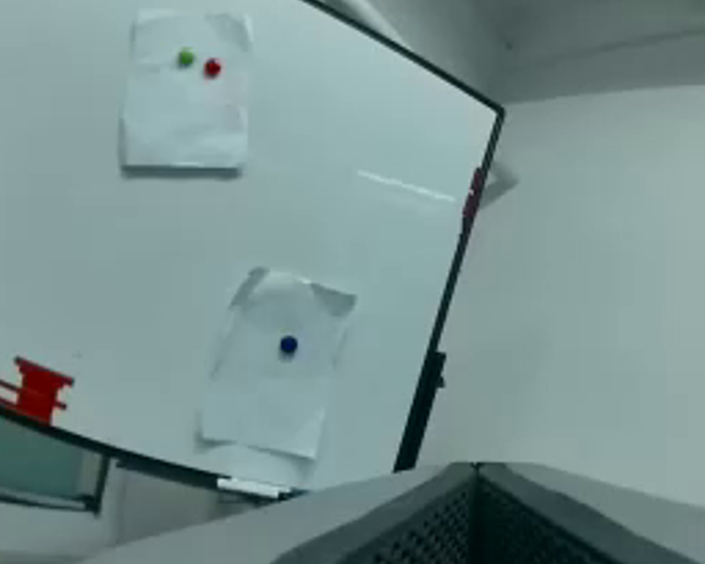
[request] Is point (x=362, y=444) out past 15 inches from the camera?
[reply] Yes.
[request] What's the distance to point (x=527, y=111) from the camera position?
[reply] It's about 76.8 inches away.
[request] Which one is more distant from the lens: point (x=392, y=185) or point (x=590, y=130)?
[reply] The more distant is point (x=590, y=130).
